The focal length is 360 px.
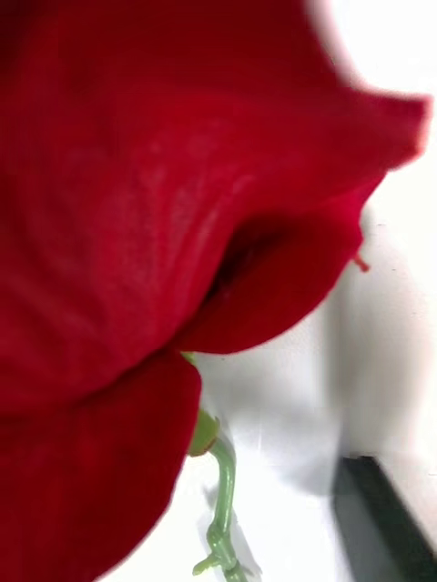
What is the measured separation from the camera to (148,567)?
108 mm

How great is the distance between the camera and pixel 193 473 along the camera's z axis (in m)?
0.099

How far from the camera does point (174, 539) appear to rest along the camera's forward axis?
106 mm

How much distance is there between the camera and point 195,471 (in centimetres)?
9.9

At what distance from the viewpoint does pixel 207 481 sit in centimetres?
10.0

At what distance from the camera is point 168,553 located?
0.107m

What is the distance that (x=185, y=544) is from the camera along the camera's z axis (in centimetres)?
10.6
